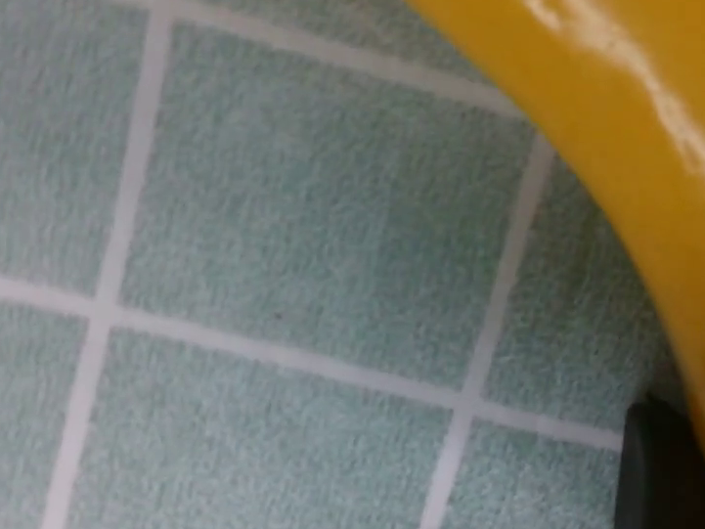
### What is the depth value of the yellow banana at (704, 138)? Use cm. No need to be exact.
~7 centimetres.

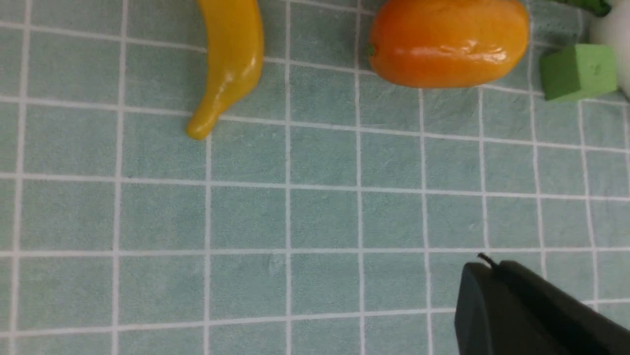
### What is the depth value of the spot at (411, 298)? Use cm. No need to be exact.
~30 centimetres.

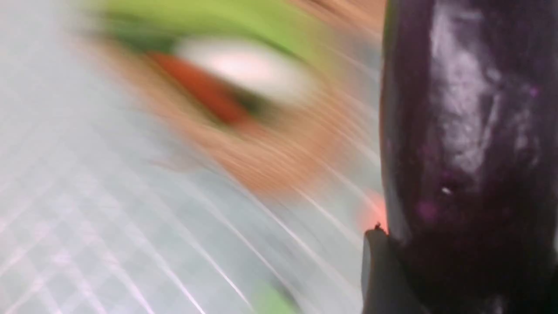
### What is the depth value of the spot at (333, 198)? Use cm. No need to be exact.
~43 centimetres.

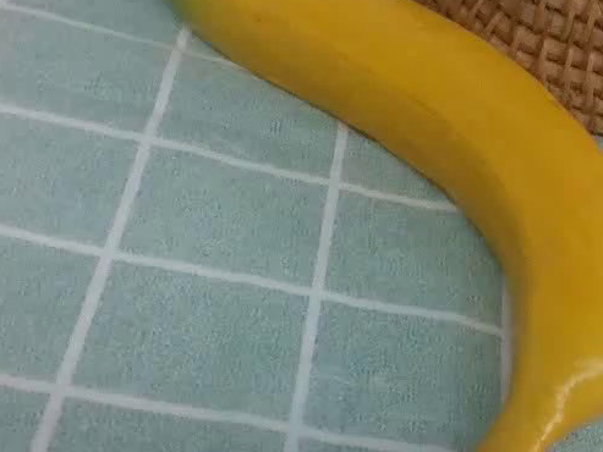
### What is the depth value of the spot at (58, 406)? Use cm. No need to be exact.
~23 centimetres.

